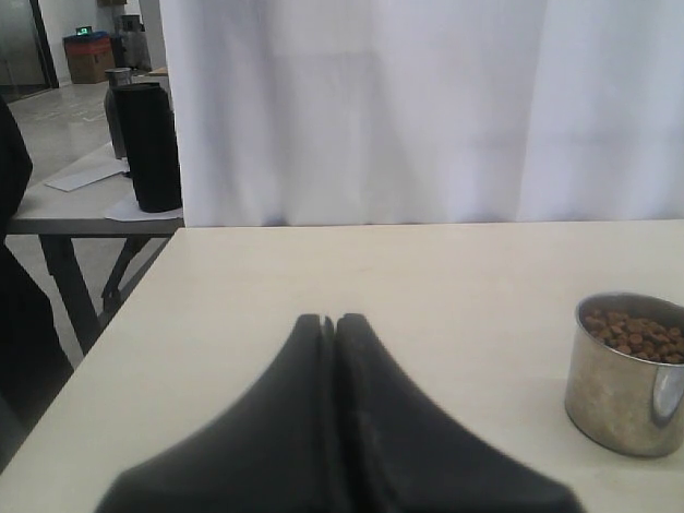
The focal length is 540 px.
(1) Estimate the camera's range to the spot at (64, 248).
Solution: 86.2 cm
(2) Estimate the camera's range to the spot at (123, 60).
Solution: 490.0 cm
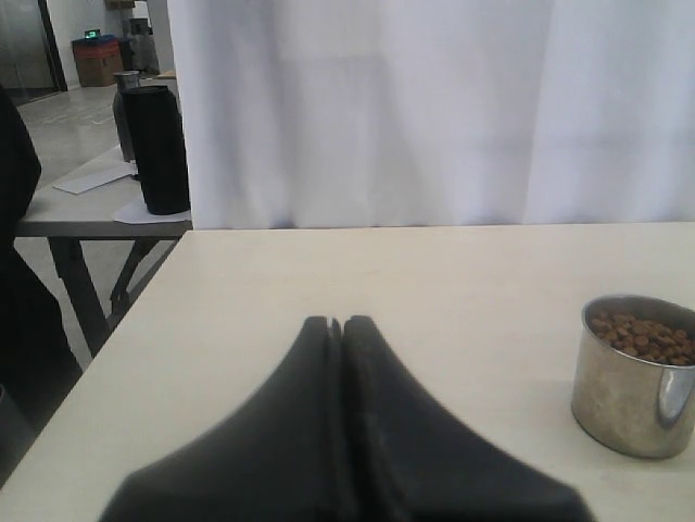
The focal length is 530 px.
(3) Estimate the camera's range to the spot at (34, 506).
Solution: 34.0 cm
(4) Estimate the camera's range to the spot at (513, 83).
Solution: 61.8 cm
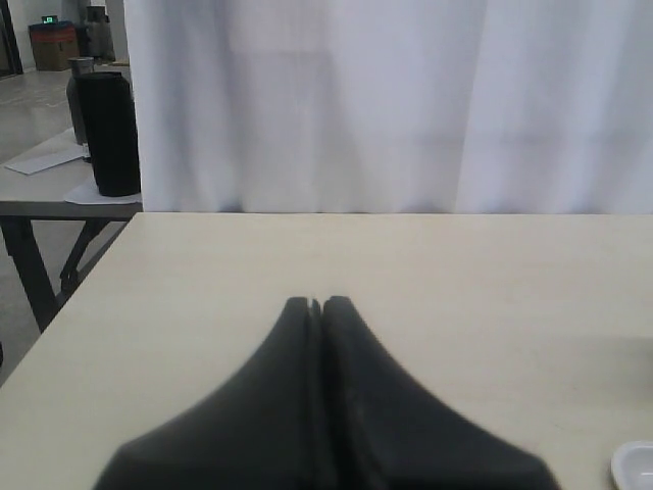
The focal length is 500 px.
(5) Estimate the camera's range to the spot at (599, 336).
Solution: 46.6 cm
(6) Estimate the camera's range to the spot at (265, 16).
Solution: 59.2 cm
